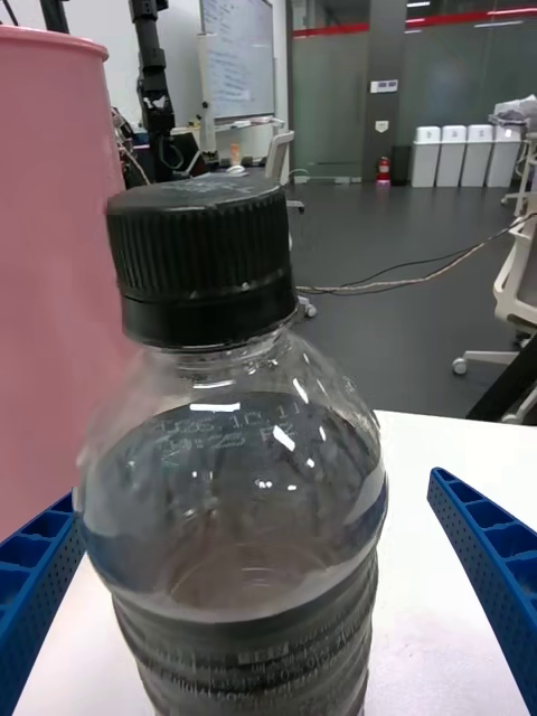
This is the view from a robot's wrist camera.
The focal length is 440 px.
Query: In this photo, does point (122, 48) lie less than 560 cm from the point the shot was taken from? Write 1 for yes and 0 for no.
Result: 1
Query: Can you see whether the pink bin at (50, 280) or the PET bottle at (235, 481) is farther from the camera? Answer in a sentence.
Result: Between the pink bin at (50, 280) and the PET bottle at (235, 481), the greater distance from the camera belongs to the pink bin.
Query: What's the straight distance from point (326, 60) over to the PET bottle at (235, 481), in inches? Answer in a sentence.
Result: The estimated distance from the PET bottle at (235, 481) to point (326, 60) is 261.7 in.
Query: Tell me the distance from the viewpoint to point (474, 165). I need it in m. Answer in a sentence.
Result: Point (474, 165) appears at a camera distance of 5.400 m.
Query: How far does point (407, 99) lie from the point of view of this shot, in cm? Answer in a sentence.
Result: Relative to the camera, point (407, 99) sits at a depth of 539.7 cm.
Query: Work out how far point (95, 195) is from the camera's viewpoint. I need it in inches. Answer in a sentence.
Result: Measured from the camera, point (95, 195) is 7.2 in away.
